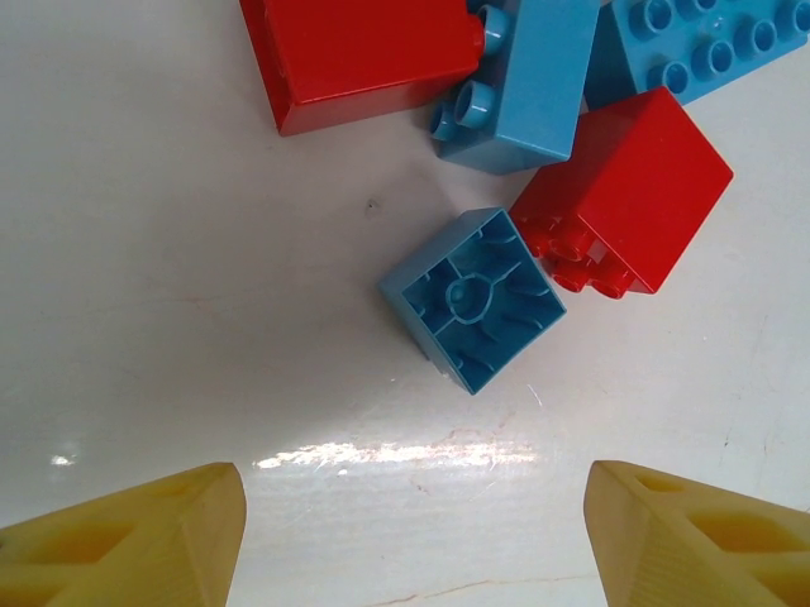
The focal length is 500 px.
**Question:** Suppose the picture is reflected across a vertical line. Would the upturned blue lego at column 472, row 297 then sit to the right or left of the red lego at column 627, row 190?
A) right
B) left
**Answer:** A) right

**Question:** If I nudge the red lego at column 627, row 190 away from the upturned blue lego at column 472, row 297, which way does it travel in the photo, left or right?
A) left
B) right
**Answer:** B) right

